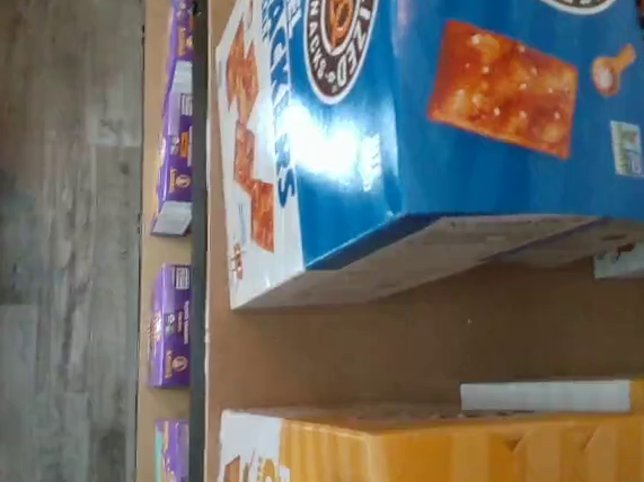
point-to-point distance the blue box at 443,110–the spot at 103,25	1079 millimetres
closer one (the spot at 185,354, the blue box at 443,110)	the blue box at 443,110
farther of the spot at 588,278 and the spot at 103,25	the spot at 103,25
the spot at 249,57 vs the spot at 20,159 closest	the spot at 249,57
distance from the spot at 302,81 to the spot at 20,159	923 millimetres
the spot at 302,81 distance to camera	218 millimetres
the spot at 96,301 distance to camera	1015 millimetres
Distance (the spot at 588,278, the spot at 96,301)	785 millimetres
